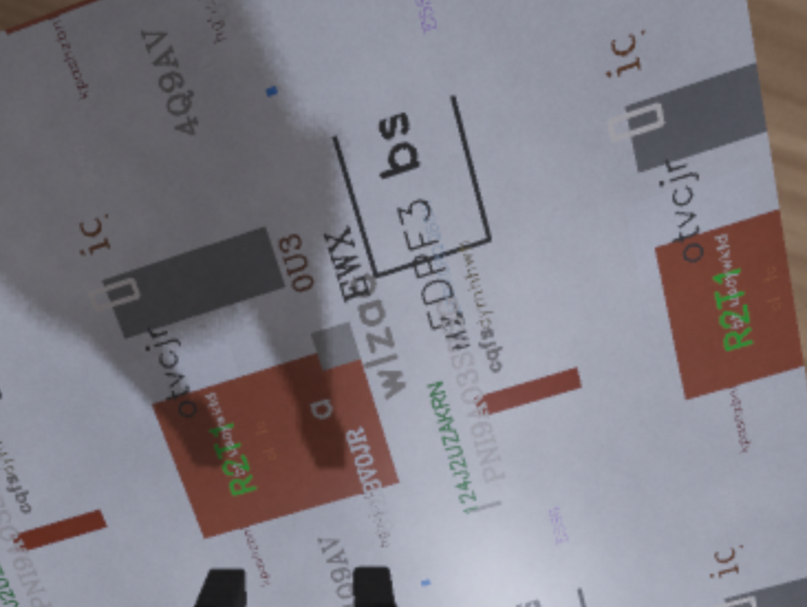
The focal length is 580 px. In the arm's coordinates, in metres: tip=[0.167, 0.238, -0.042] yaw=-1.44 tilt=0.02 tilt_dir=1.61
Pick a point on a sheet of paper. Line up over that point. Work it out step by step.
Sheet of paper: pixel (263, 329)
Where the gripper would land: (310, 523)
Offset right in the picture ~ -0.010 m
Offset up in the picture ~ 0.055 m
Picture right, in the arm's axes = (cos(yaw), sin(yaw)) = (cos(-1.44), sin(-1.44)) = (0.130, -0.991)
Picture up, in the arm's axes = (-sin(yaw), cos(yaw)) = (0.991, 0.130)
Move = offset right * picture right + offset up * picture up = -0.010 * (0.130, -0.991) + 0.055 * (0.991, 0.130) = (0.053, 0.017) m
New position = tip + move = (0.167, 0.238) + (0.053, 0.017) = (0.220, 0.255) m
Length of the move = sqrt(0.053**2 + 0.017**2) = 0.056 m
Lined up to begin with (within 0.02 m)? 0.056 >= 0.02, so no
